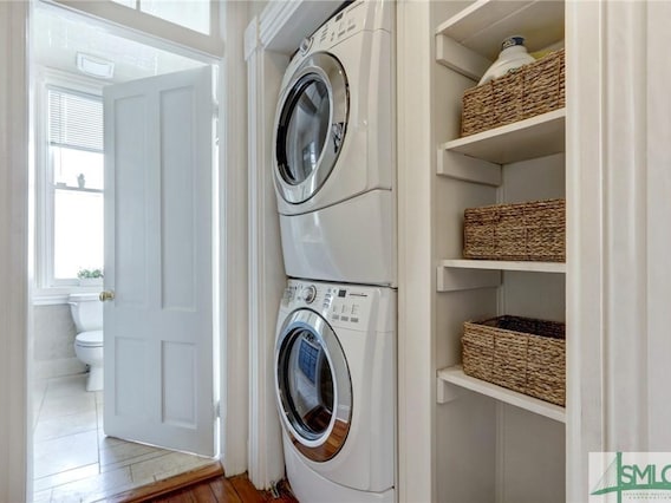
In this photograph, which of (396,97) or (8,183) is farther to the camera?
(8,183)

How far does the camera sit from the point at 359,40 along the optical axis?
3.45 ft

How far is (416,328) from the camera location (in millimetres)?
1016

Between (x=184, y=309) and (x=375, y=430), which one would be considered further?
(x=184, y=309)

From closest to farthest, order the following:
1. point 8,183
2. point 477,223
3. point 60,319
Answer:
point 477,223
point 8,183
point 60,319

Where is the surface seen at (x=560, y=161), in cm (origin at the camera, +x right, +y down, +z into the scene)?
(68, -27, 106)

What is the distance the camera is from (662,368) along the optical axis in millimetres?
439

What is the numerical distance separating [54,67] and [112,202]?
1.91 meters

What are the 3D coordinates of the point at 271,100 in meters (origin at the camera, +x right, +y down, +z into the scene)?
(-0.29, -0.68, 1.58)

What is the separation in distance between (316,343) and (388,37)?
104 cm

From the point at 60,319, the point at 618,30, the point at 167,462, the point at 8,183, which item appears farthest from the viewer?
the point at 60,319

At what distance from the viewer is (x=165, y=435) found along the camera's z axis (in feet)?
6.06

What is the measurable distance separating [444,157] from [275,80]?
99 cm

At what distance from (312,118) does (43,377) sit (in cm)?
323

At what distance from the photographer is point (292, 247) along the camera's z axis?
56.0 inches

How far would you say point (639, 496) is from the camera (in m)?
0.50

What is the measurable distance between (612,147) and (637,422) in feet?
1.22

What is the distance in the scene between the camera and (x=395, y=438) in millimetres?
1075

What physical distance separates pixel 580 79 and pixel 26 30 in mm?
1807

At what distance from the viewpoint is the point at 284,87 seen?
4.80ft

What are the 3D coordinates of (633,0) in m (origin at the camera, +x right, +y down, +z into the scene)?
(0.39, -0.33, 0.46)

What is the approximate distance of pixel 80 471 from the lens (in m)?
1.68

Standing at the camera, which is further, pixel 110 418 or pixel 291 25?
pixel 110 418
